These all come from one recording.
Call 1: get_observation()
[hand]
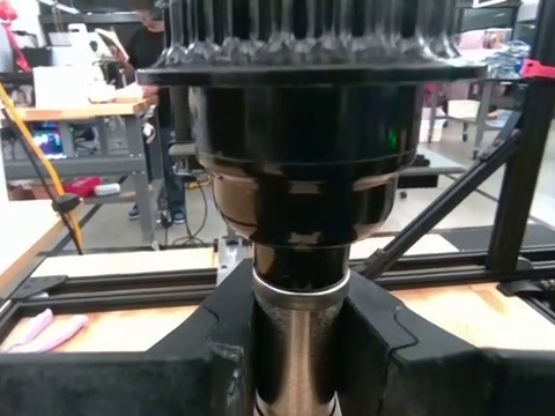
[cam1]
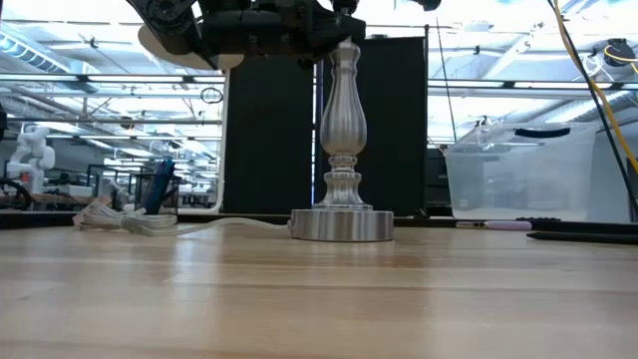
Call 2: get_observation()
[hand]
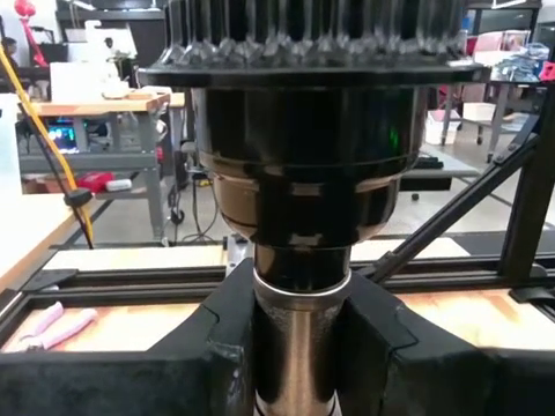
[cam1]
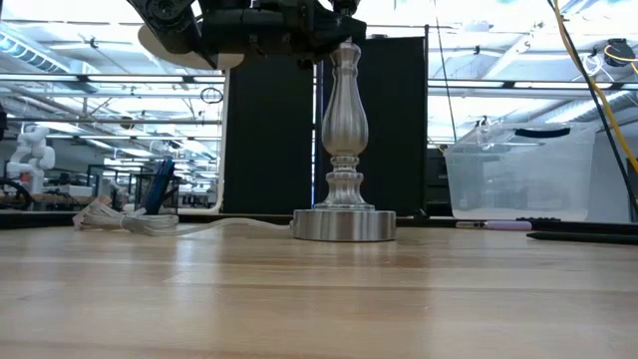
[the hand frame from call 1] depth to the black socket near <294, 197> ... 6.7 cm
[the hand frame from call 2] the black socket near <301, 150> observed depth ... 6.1 cm
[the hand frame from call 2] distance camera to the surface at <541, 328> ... 43.2 cm
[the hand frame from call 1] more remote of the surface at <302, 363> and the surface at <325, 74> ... the surface at <302, 363>
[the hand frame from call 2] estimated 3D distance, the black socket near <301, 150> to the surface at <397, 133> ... 1.6 cm
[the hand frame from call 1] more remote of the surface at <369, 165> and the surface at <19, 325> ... the surface at <19, 325>
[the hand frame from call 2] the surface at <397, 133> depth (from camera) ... 6.3 cm
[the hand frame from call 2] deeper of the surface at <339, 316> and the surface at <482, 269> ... the surface at <482, 269>
